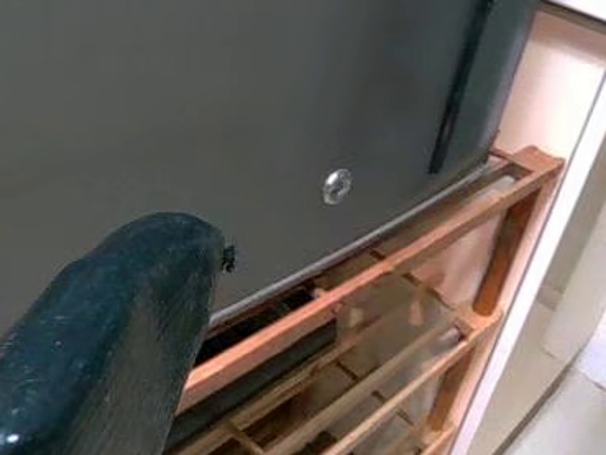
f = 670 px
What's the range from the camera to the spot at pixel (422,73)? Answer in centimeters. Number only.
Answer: 34.3
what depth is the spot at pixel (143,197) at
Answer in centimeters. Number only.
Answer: 24.8
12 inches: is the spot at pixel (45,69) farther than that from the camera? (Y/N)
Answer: N.
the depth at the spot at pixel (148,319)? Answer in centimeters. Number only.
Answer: 7.4
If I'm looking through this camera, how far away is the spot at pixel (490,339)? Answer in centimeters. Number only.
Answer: 67.9
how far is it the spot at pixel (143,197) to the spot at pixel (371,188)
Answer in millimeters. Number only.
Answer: 153
